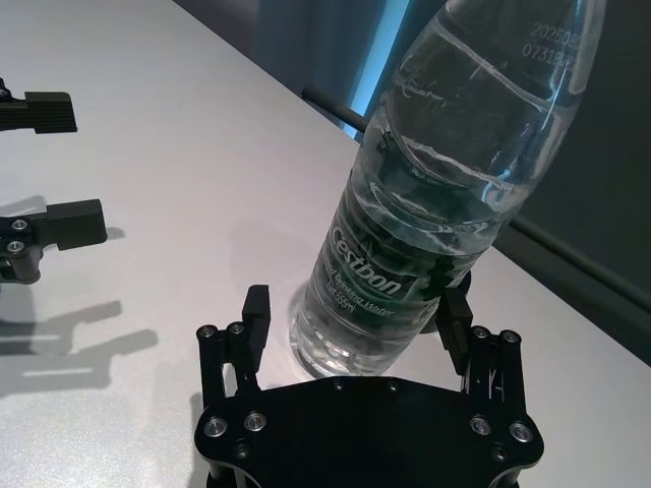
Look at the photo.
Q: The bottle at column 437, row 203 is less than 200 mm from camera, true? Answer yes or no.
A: yes
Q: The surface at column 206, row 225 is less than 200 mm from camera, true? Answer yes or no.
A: no
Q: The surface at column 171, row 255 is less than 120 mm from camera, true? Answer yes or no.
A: no
